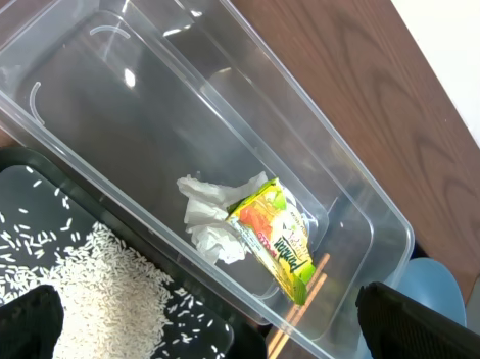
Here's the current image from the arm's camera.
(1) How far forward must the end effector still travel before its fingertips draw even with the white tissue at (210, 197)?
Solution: 6.8 inches forward.
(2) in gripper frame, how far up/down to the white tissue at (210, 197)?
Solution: 2.3 inches down.
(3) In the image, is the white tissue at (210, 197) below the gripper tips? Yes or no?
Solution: No.
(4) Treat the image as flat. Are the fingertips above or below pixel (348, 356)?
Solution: Above.
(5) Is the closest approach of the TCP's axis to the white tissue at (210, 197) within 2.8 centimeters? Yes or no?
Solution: No
